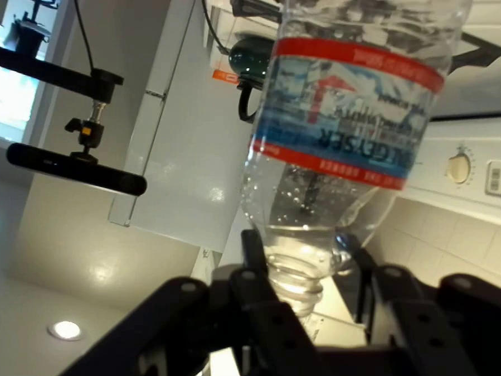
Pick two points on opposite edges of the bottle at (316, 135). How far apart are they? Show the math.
Actual span ≈ 5.4 cm
Edges: (256, 115), (410, 167)
Span in the image = √((410 − 256)² + (167 − 115)²) = 163 px
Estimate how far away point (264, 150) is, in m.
0.140
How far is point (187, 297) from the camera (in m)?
0.113
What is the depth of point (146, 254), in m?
2.541
